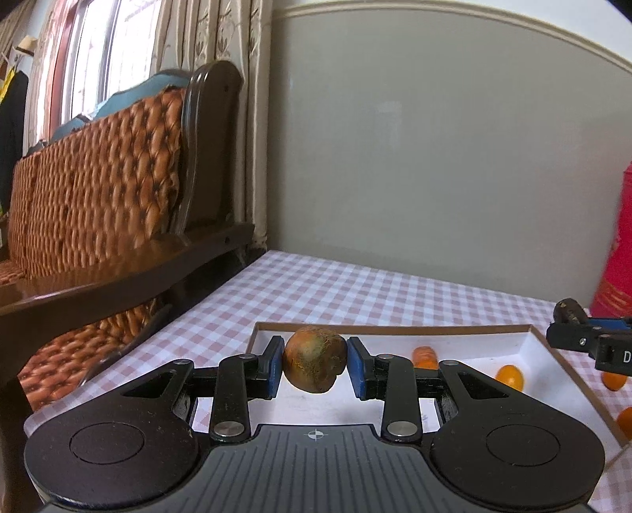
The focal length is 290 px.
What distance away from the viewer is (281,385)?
263 millimetres

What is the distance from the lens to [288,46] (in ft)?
1.596

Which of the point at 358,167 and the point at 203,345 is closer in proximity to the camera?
the point at 203,345

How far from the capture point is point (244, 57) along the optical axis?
1.542ft

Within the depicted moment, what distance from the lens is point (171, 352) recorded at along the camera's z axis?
29.5cm

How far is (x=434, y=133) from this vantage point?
0.463m

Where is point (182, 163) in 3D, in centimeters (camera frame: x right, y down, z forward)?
(-23.6, -19.3, 45.9)

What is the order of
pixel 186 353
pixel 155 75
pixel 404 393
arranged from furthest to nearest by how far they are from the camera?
pixel 155 75 → pixel 186 353 → pixel 404 393

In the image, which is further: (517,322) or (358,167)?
(358,167)

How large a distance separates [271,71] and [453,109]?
377mm

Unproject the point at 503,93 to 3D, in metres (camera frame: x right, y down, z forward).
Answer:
(0.339, -0.325, 0.382)

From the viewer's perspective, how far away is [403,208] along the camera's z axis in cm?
53.5

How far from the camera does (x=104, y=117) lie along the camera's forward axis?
1.746 ft

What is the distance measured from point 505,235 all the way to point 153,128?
70.2cm

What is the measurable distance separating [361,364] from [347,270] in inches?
16.93

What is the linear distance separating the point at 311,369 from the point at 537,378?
0.299m

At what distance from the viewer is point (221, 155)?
1.676 ft

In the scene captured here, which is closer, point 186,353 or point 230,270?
point 186,353

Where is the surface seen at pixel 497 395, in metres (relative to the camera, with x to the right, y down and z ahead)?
(0.055, 0.037, 0.072)

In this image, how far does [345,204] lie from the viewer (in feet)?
1.882

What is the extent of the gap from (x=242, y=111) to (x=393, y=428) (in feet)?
1.978

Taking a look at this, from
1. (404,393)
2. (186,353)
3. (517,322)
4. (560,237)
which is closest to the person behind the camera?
(404,393)

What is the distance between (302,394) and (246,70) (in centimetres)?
58.3
